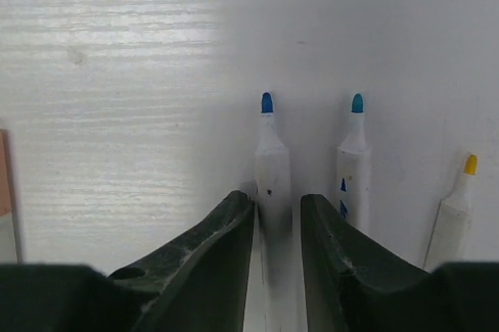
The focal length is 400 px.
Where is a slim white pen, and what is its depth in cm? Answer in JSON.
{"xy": [352, 181], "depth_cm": 14.9}
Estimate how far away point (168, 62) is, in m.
0.137
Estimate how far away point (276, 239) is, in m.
0.150
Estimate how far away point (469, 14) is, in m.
0.141
